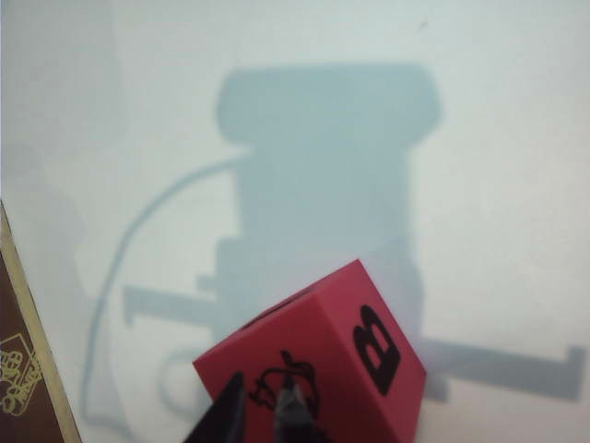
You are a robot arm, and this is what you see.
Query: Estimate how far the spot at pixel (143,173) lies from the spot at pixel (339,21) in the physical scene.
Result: About 11.0 centimetres.
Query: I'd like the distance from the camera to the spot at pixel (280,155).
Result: About 16.9 centimetres.
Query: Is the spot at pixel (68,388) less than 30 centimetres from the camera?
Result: Yes.
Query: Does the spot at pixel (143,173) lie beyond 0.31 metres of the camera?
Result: No.
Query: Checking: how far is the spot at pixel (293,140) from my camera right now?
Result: About 16.6 centimetres.
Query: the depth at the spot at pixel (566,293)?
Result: About 13.7 centimetres.
